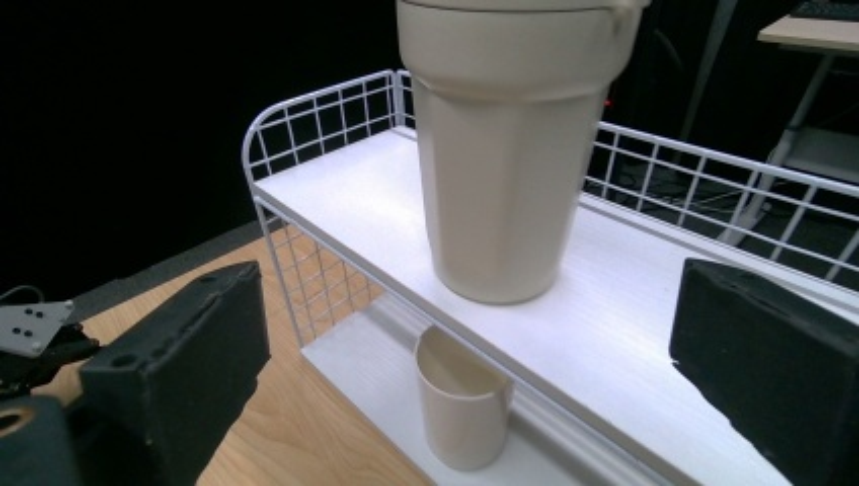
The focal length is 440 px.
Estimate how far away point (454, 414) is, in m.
0.286
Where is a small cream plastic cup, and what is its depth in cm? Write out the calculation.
Location: (460, 412)
Opposite edges: (422, 402), (511, 390)
Apparent span = sqrt((511 - 422)**2 + (402 - 390)**2) = 90 px
True span ~ 6.1 cm
Depth = focal length * true span / apparent span = 440 * 6.1 / 90 = 29.8 cm
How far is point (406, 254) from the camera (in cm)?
25.5
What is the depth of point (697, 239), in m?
0.258
